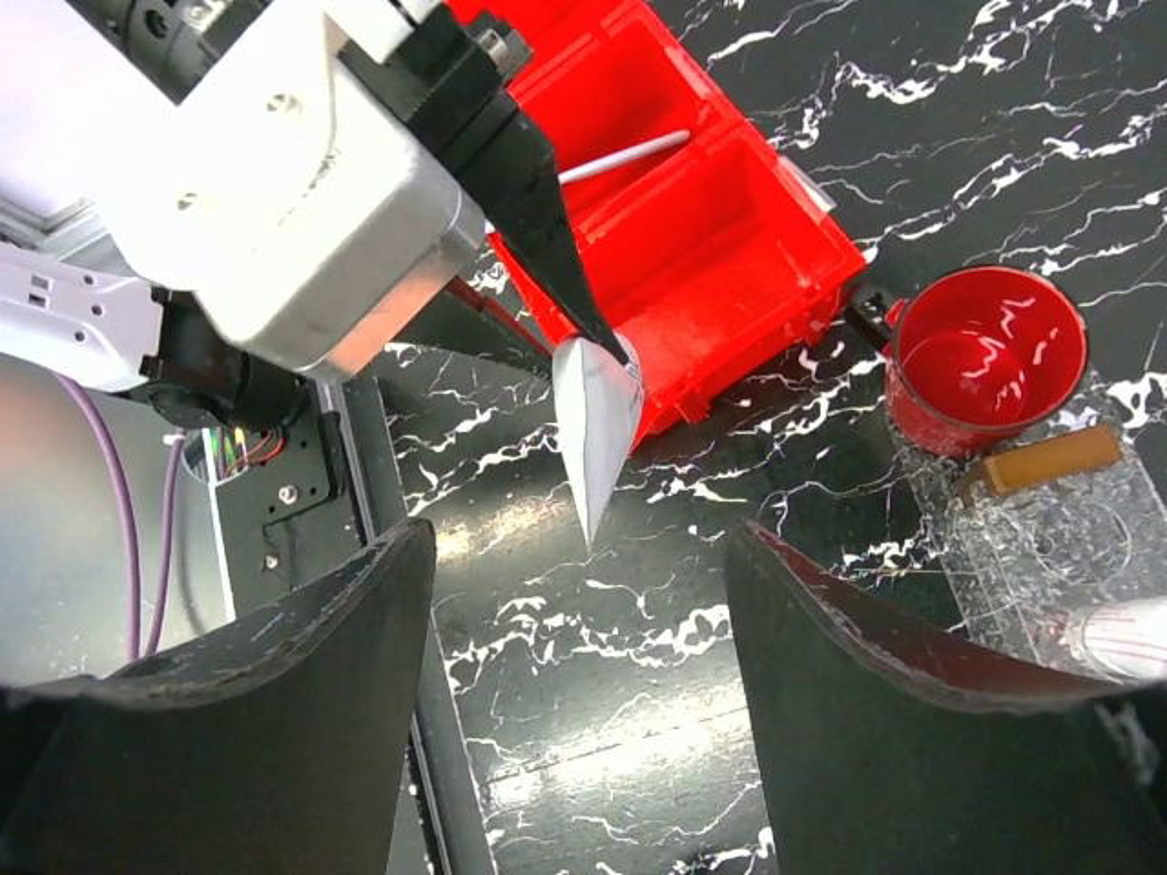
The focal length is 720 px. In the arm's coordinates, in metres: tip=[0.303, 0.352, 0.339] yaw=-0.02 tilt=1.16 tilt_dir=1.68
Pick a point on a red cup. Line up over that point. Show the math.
Red cup: pixel (987, 356)
Where the gripper would land: (735, 609)
Gap right in the image ≈ 0.159 m
Gap up in the image ≈ 0.142 m
Image right, in the arm's axes = (cos(yaw), sin(yaw)) = (cos(-0.02), sin(-0.02)) = (1.000, -0.020)
Image up, in the arm's axes = (-sin(yaw), cos(yaw)) = (0.020, 1.000)
Move = gap right × image right + gap up × image up = 0.159 × (1.000, -0.020) + 0.142 × (0.020, 1.000) = (0.162, 0.139) m
Target = tip + move = (0.303, 0.352) + (0.162, 0.139) = (0.465, 0.491) m
Distance to move = √(0.162² + 0.139²) = 0.213 m
Already lined up (within 0.02 m)? 0.213 ≥ 0.02, so no
